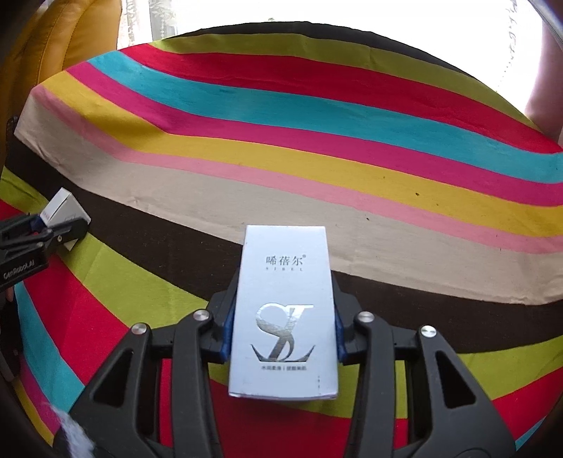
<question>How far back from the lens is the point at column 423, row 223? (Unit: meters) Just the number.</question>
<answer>0.14</answer>
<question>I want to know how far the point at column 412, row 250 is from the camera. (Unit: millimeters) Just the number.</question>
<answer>131</answer>
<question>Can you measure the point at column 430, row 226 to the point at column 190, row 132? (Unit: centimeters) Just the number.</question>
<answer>28</answer>
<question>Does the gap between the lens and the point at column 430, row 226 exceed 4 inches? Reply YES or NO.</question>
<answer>YES</answer>
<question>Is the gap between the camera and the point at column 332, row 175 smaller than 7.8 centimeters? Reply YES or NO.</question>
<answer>NO</answer>
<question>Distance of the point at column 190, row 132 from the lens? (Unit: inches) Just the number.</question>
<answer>9</answer>
